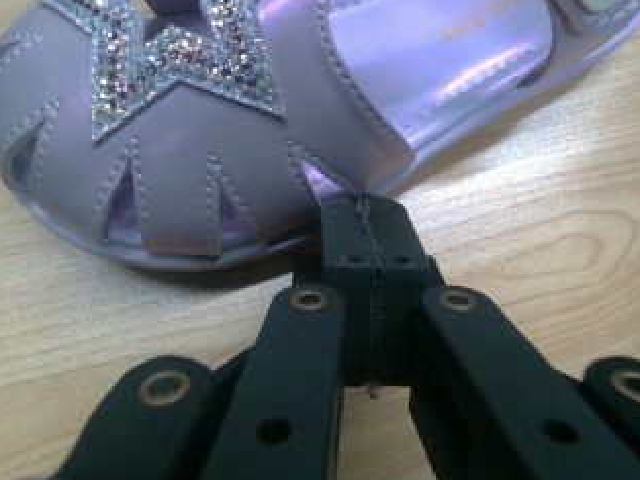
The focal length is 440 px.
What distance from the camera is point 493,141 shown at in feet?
0.41

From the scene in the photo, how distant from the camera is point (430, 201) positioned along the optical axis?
120 mm

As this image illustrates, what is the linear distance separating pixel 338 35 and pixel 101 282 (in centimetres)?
8.0

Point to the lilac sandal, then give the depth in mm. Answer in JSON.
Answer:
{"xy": [203, 117], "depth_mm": 88}

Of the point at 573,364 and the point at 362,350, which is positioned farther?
the point at 573,364

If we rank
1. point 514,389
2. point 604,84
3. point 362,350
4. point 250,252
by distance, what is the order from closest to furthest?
point 514,389
point 362,350
point 250,252
point 604,84

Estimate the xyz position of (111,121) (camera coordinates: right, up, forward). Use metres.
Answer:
(-0.040, 0.023, 0.086)

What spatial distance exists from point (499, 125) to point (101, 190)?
0.11 metres

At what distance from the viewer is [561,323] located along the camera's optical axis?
0.11 meters

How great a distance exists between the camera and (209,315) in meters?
0.11

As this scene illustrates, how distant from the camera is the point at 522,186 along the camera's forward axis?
124 millimetres

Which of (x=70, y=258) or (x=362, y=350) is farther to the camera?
(x=70, y=258)

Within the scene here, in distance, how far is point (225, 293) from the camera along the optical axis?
10.9cm

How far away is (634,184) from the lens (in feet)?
0.41

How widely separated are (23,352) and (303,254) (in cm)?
6.8

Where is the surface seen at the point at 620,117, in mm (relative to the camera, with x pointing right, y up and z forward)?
(92, 37, 132)

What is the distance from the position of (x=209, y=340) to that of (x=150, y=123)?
51 millimetres

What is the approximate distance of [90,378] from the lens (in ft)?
0.33
